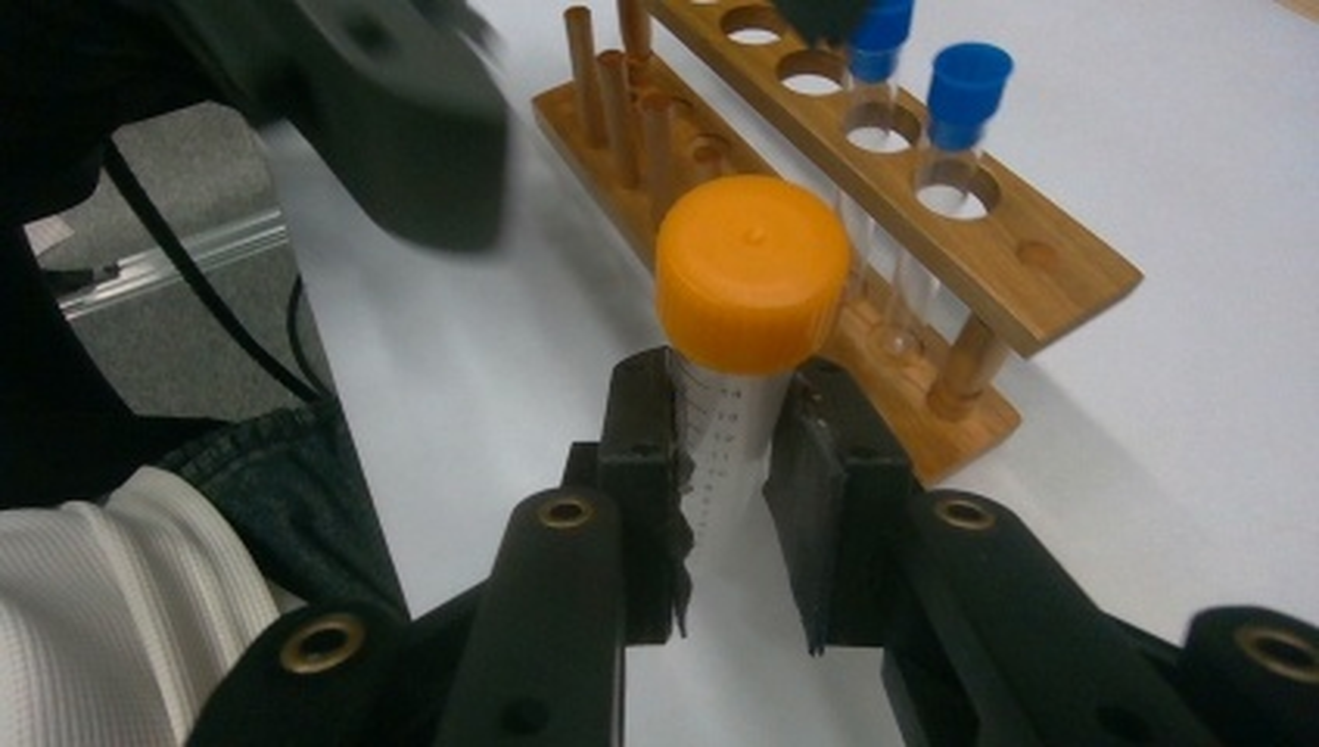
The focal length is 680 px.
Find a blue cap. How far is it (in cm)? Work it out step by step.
Pixel: (972, 66)
Edge pixels: (932, 90), (1000, 102)
Apparent size = √((1000 − 932)² + (102 − 90)²) = 69 px
Physical size ≈ 1.5 cm
Depth = focal length × physical size ÷ apparent size = 680 × 1.5 ÷ 69 = 14.8 cm
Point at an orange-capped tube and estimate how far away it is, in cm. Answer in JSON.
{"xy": [754, 253], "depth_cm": 5.8}
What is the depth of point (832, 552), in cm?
7.7
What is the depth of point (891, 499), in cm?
7.4
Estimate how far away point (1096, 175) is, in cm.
29.4
